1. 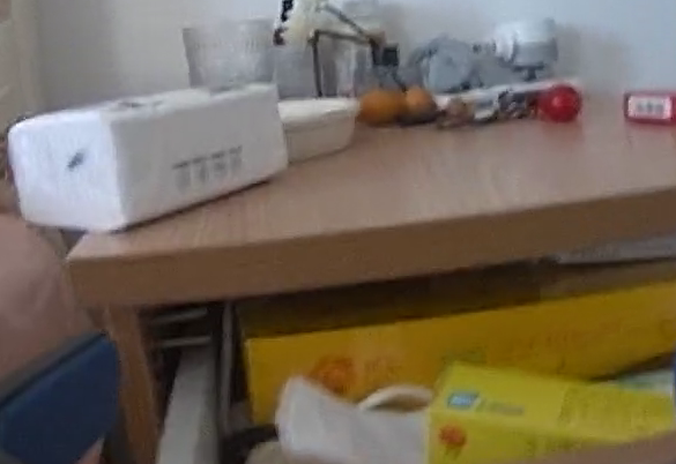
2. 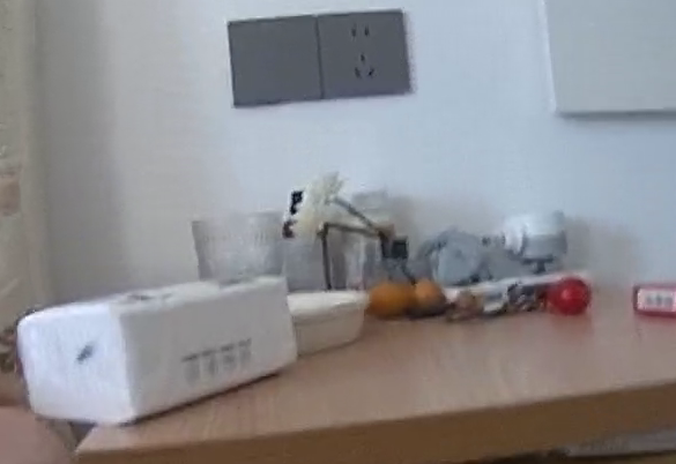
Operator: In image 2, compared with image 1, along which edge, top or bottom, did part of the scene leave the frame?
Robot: bottom
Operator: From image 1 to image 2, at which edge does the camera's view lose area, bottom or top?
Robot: bottom
